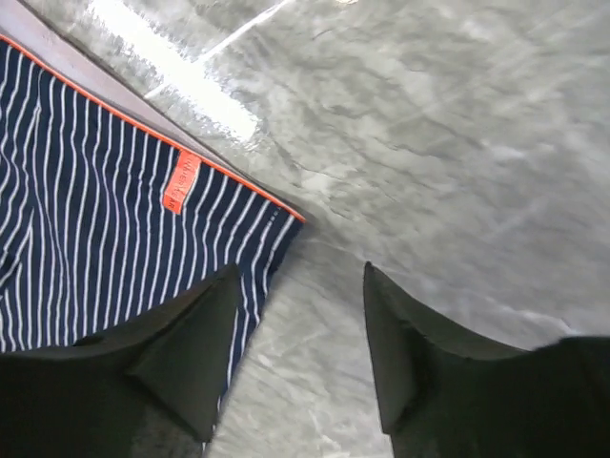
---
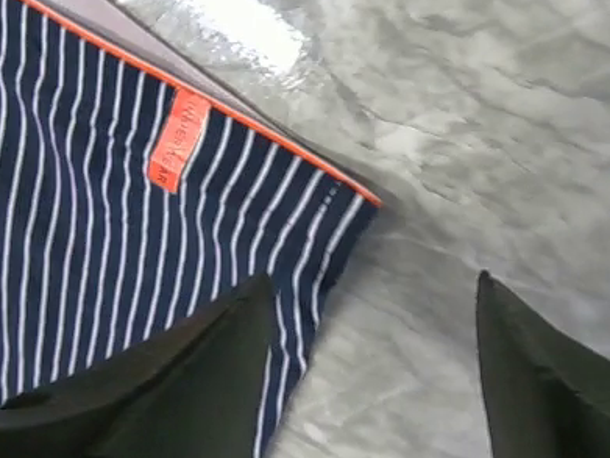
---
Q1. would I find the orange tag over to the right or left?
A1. left

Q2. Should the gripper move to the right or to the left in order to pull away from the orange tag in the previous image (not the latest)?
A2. right

